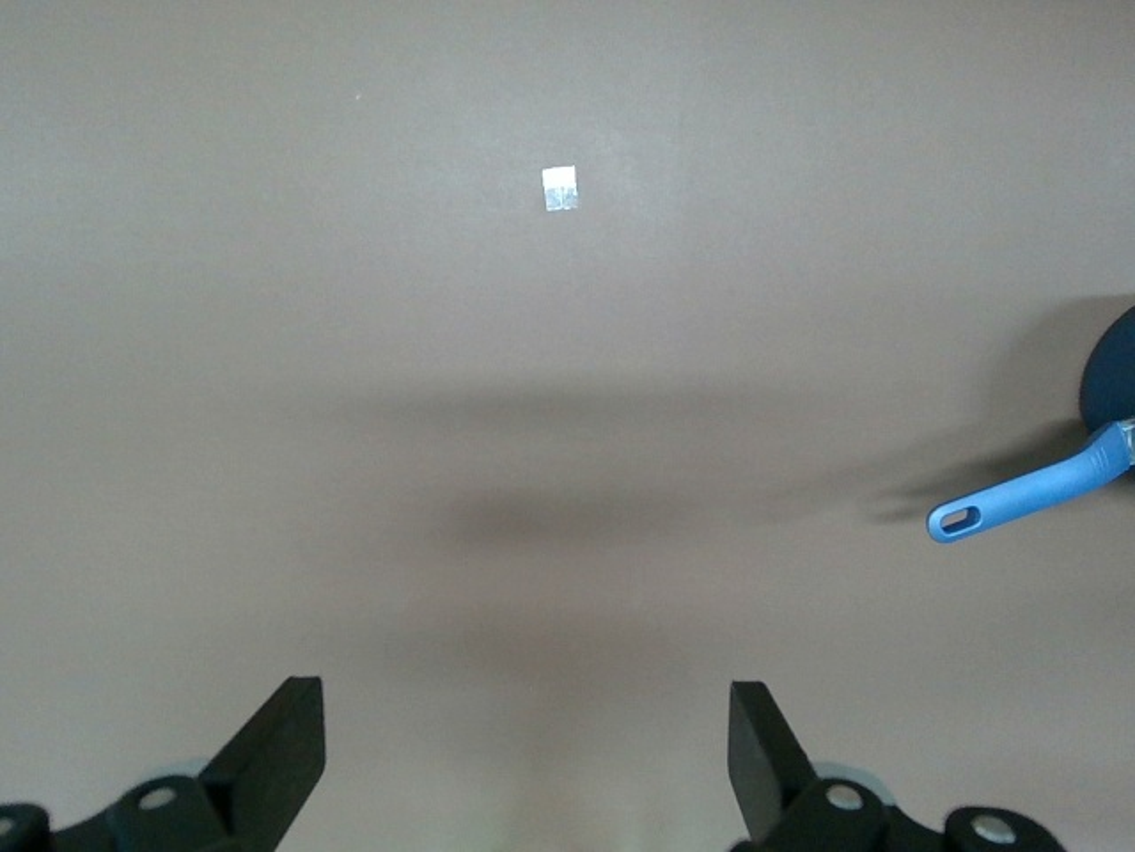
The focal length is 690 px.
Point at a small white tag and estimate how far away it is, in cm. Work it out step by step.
Pixel: (559, 187)
Edge pixels: (557, 167), (562, 211)
Size in the image = √((562 - 557)² + (211 - 167)²) = 44 px
Real size ≈ 3.2 cm
Distance from the camera = focal length × real size / size in the image = 690 × 3.2 / 44 = 50.2 cm
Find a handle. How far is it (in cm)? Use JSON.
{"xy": [1029, 503], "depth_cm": 48.0}
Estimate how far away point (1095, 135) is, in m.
0.508
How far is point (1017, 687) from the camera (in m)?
0.621
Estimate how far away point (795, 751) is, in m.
0.119
